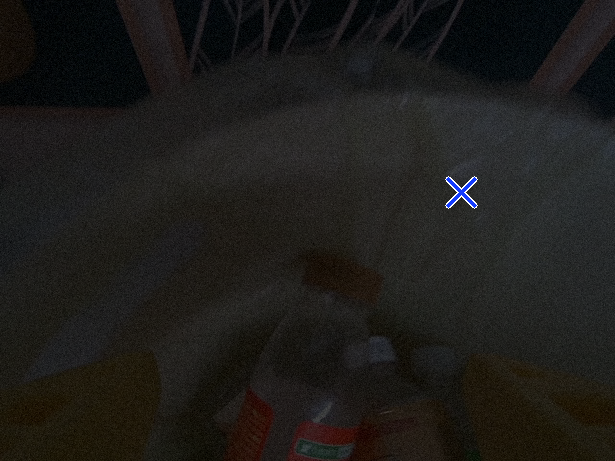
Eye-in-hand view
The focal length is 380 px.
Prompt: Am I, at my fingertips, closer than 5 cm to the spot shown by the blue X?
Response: Nope.

